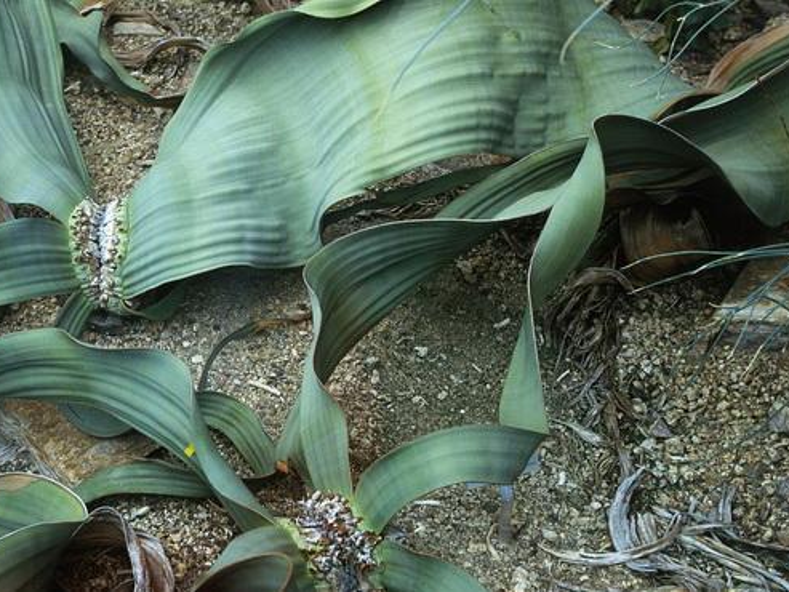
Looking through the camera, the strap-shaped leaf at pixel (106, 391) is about eight feet away.
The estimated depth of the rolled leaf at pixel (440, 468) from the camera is seven feet.
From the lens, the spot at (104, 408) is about eight feet away.
